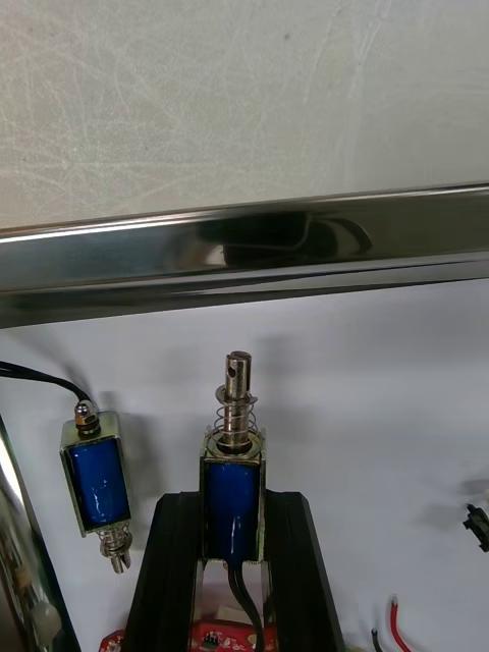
The spot at column 402, row 588 lies at roughly 135 millimetres from the camera.
The distance between the lens and the spot at column 408, row 414 is 115 millimetres.
The spot at column 238, row 398 is at a depth of 89 millimetres.
